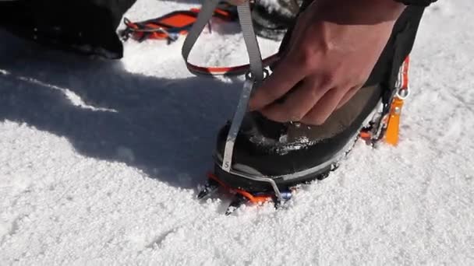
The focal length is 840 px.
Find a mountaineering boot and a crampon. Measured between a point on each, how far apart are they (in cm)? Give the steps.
Mountaineering boot: pixel (306, 142), depth ≈ 91.0 cm
Crampon: pixel (284, 189), depth ≈ 92.5 cm
Gap in the image plane ≈ 5.6 cm
Depth gap = 92.5 - 91.0 = 1.5 cm
Straight-line distance = √(gap in the image plane² + depth gap²) = √(5.6² + 1.5²) = 5.8 cm
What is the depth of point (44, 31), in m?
1.19
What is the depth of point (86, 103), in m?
1.11
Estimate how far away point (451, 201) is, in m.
0.93
